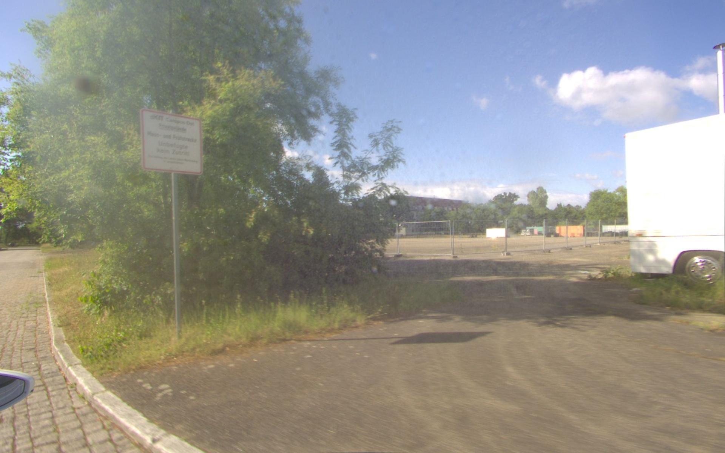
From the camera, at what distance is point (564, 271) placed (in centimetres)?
1335

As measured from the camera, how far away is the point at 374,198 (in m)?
8.69

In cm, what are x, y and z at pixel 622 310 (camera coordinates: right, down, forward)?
(473, 134, 675)

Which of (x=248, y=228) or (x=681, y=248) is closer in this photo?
(x=248, y=228)

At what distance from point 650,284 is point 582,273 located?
4247 mm

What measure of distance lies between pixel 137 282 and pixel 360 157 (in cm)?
537

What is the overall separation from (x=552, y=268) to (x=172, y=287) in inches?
531

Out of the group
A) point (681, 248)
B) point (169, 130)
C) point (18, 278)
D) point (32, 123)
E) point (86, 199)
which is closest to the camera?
point (169, 130)

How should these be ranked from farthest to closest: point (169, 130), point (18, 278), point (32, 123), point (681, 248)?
point (18, 278) > point (681, 248) > point (32, 123) > point (169, 130)

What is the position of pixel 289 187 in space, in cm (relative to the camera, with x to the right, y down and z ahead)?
(-173, -104, 866)

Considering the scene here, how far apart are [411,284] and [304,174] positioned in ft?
12.6

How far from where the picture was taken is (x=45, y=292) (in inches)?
421

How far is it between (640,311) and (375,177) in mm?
6183

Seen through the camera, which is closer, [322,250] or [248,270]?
[248,270]

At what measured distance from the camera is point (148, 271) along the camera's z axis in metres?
6.61

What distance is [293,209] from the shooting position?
8.51 meters

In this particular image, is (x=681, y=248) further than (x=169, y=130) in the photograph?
Yes

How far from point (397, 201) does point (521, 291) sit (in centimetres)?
370

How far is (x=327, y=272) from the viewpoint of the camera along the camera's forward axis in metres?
8.17

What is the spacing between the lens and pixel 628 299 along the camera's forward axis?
7.73 metres

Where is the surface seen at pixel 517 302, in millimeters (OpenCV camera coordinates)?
(3223, 1390, 7753)

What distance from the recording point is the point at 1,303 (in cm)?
897

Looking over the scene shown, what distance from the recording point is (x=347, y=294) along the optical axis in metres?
7.14
